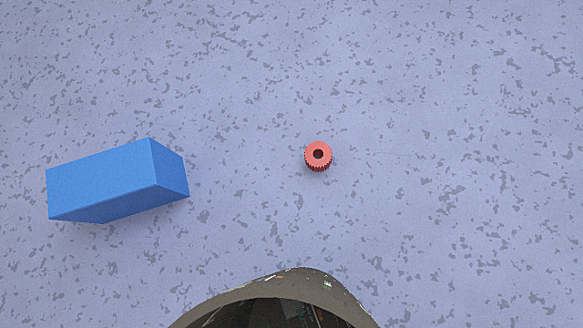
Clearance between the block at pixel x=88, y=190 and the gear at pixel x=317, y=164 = 110 millimetres
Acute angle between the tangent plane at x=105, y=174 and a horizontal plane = 0 deg
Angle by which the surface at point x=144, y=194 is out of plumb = 0 deg
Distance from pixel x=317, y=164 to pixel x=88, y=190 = 176 millimetres
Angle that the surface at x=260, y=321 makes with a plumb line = 90 deg
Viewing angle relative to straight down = 16 deg
